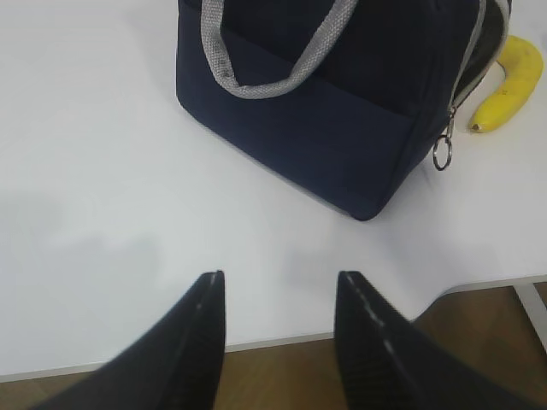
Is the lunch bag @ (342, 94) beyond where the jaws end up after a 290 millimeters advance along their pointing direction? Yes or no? no
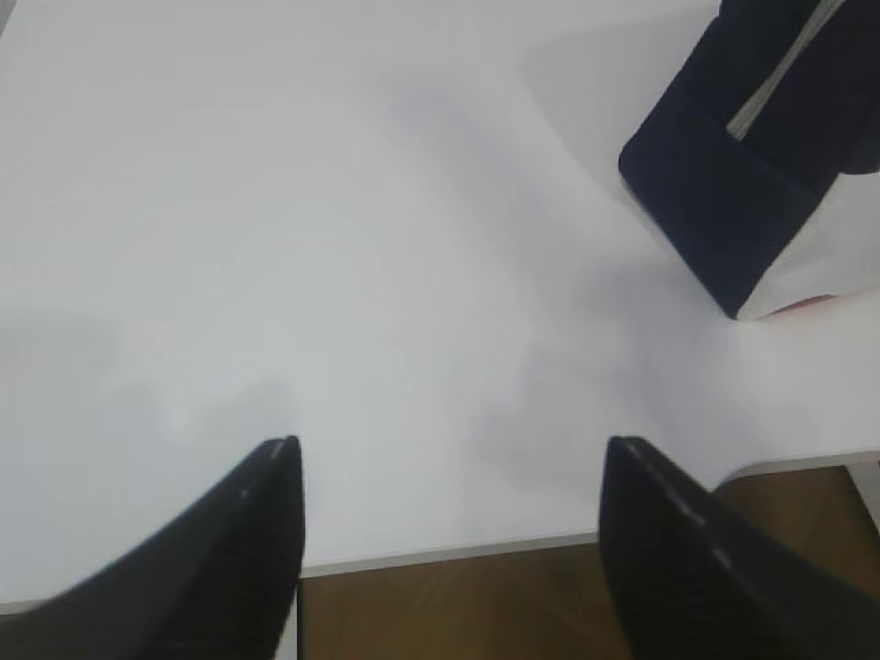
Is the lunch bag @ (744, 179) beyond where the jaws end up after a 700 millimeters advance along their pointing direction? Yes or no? no
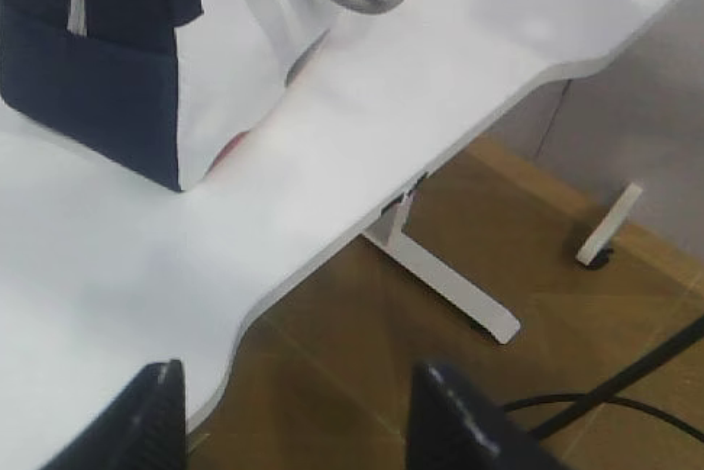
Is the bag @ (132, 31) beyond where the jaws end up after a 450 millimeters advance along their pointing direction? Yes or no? no
